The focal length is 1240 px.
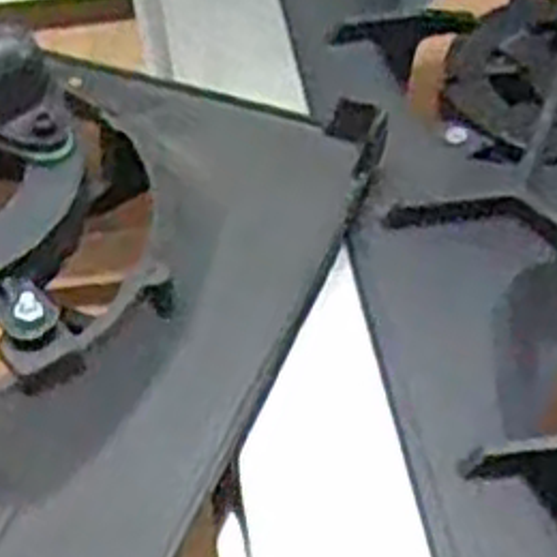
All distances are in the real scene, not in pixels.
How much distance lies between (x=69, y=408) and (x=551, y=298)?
210 mm

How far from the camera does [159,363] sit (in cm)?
44.8

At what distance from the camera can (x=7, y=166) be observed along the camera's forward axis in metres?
0.453

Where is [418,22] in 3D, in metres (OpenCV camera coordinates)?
(0.065, -0.120, 0.617)

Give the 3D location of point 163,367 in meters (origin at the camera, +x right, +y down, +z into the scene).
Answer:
(-0.041, 0.032, 0.448)

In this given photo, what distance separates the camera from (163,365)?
17.66 inches

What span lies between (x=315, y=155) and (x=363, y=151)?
0.020 metres

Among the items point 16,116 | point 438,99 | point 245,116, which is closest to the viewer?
point 16,116

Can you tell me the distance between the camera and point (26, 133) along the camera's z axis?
45.5cm

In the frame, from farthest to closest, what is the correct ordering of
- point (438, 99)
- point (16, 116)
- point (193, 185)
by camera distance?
1. point (438, 99)
2. point (193, 185)
3. point (16, 116)

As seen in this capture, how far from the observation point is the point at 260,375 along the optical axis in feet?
1.549

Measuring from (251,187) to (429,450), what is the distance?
0.458 ft

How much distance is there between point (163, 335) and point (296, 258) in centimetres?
8.1

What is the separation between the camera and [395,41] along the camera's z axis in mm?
619

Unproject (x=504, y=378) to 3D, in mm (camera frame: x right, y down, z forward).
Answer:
(88, 40, 498)

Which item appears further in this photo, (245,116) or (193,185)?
(245,116)

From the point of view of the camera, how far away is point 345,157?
540 mm

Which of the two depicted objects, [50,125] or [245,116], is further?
[245,116]

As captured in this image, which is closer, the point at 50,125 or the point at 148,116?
the point at 50,125

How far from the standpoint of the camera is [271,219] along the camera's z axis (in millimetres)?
517

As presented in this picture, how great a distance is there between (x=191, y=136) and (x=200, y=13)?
113 mm

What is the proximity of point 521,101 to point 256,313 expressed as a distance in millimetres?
235

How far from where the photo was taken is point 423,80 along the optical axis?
2.065 feet
